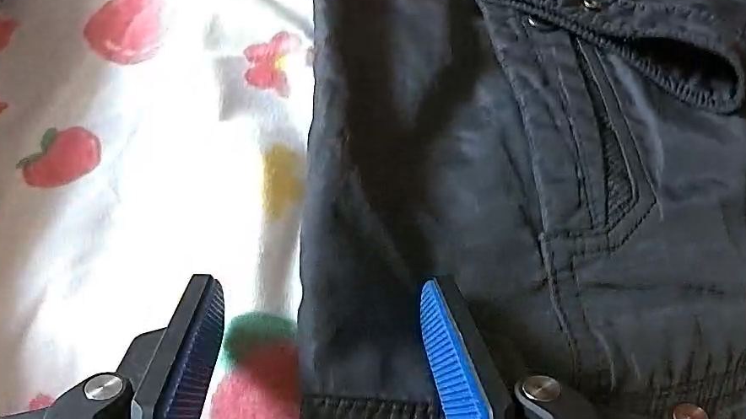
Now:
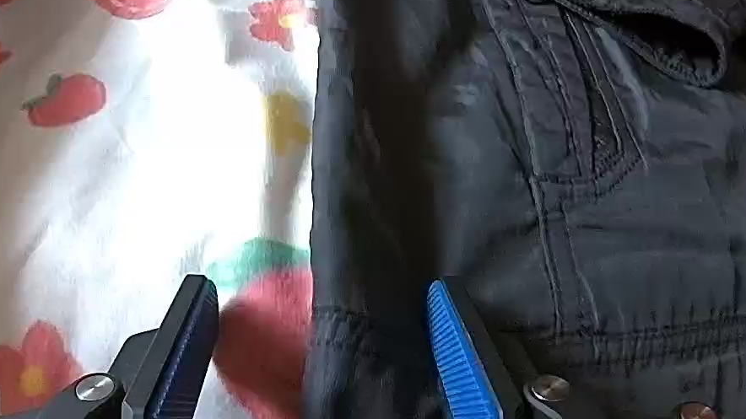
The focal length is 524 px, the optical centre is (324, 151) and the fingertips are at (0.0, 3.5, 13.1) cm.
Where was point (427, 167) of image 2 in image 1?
[427, 226]
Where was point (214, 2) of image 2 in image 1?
[209, 47]
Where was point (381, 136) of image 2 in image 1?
[373, 199]
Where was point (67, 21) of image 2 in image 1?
[61, 68]
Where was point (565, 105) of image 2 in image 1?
[577, 148]
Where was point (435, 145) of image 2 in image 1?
[435, 201]
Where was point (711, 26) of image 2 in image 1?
[728, 47]
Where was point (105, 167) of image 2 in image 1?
[101, 232]
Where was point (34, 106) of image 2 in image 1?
[29, 164]
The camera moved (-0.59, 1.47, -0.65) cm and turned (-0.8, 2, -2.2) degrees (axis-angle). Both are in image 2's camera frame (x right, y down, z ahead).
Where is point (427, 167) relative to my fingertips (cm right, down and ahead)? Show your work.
In image 1: (427, 226)
Lens distortion: small
With the camera's turn undone = (427, 226) rotated by (0.8, -2, 2.2) degrees = (405, 222)
Disparity in y = 222 − 167 = 55 px
Pixels from centre = 222 − 151 = 71 px
Depth = (focal length × move down − pixels from centre × move ahead) / disparity = (524 × 1.47 − 71 × (-0.65)) / 55 = (770.28 − (-46.15)) / 55 = 816.43 / 55 = 14.8 cm
Right of the camera = (x − centre x) × depth / focal length = (427 − 324) × 14.8 / 524 = 2.9 cm
Down from the camera = (y − centre y) × depth / focal length = (167 − 151) × 14.8 / 524 = 0.5 cm
From the fingertips = (right, down, depth) − fingertips = (2.9, 0.5, 14.8) − (0.0, 3.5, 13.1) = (2.9, -3.0, 1.7) cm
If I closed now, would that point be between the fingertips? no
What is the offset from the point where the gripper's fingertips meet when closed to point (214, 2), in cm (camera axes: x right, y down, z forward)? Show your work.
In image 1: (209, 47)
Lens distortion: too large to triangulate
Depth ≈ 21.0 cm
Right of the camera ≈ -4.6 cm
Down from the camera ≈ -6.3 cm
From the fingertips = (right, down, depth) − fingertips = (-4.6, -6.3, 21.0) − (0.0, 3.5, 13.1) = (-4.6, -9.8, 7.9) cm
If I closed now, would that point be between the fingertips? no
